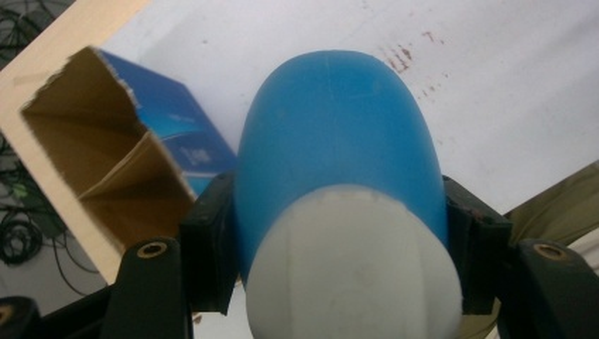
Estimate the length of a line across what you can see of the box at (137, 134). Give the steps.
True size ≈ 17.8 cm
Opposite edges: (69, 187), (189, 95)
Size in pixels = √((189 − 69)² + (187 − 95)²) = 151 px
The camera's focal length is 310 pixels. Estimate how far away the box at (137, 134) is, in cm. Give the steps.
Distance = focal length × true size ÷ size in pixels = 310 × 17.8 ÷ 151 = 36.5 cm
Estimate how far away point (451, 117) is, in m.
0.38
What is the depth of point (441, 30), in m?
0.38
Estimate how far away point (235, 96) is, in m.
0.42
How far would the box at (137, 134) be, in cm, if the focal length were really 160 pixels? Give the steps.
Distance = focal length × true size ÷ size in pixels = 160 × 17.8 ÷ 151 = 18.9 cm
